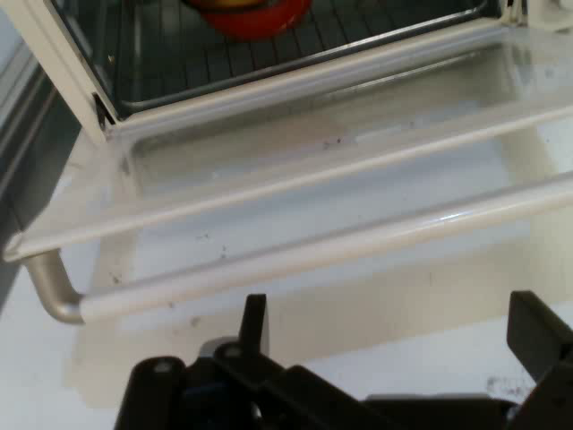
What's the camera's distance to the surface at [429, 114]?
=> 19.8 inches
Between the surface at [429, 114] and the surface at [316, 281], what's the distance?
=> 7.8 inches
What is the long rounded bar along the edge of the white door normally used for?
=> It is a handle for pulling the door open and pushing it shut.
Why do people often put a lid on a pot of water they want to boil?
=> A lid keeps the heat in, so the water boils faster.
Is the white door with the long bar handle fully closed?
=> No, the door is open.
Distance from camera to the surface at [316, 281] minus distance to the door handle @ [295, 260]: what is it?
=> 5.1 inches
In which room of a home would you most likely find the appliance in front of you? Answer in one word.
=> Kitchen
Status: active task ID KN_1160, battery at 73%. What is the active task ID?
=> The active task ID is KN_1160.
